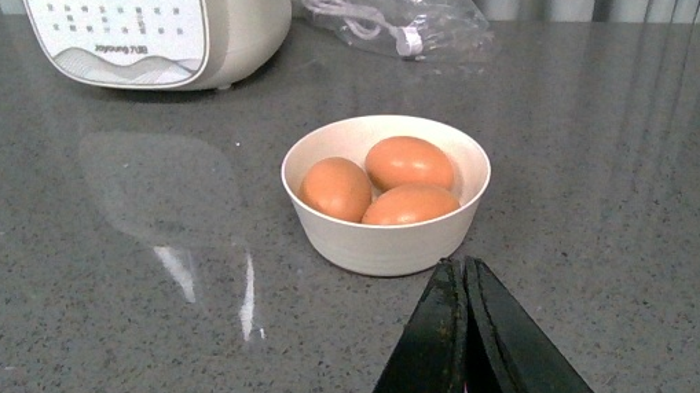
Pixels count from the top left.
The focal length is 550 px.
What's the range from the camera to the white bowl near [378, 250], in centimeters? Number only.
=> 27.9
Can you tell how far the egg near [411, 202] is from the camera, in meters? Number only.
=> 0.288
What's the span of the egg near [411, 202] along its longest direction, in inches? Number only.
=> 1.9
